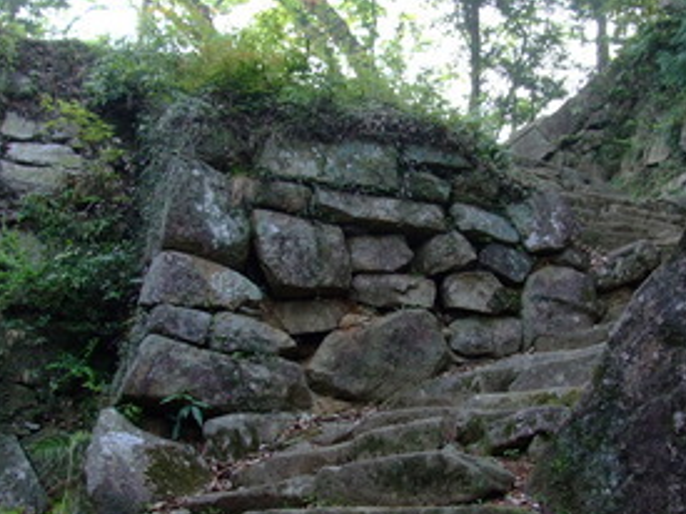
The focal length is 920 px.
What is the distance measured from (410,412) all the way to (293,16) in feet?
13.6

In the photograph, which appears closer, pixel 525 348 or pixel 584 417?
pixel 584 417

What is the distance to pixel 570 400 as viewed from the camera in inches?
215

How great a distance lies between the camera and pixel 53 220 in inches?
333

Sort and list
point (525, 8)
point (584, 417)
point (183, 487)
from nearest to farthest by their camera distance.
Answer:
point (584, 417), point (183, 487), point (525, 8)

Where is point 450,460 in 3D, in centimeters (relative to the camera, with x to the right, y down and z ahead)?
(57, 108, 477)

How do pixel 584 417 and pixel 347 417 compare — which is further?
pixel 347 417

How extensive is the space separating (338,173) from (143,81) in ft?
7.60

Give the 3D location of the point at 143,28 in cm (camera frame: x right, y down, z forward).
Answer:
(-184, -209, 904)

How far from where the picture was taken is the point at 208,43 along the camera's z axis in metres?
8.38

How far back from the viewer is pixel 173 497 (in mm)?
5929

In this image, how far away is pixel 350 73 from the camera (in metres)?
8.78

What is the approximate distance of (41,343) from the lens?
7829mm

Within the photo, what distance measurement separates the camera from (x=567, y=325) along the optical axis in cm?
799

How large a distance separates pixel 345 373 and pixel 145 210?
93.4 inches

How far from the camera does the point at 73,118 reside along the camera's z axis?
30.1 ft

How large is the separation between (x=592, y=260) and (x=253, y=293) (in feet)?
10.8

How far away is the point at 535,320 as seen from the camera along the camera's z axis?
26.3ft

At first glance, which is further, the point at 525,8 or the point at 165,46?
the point at 525,8

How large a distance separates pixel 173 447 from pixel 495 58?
11950 millimetres

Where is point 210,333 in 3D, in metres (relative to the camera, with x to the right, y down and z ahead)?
(-1.01, 0.60, 7.14)

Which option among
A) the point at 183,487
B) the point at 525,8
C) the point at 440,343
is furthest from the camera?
the point at 525,8

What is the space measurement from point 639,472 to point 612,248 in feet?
17.1
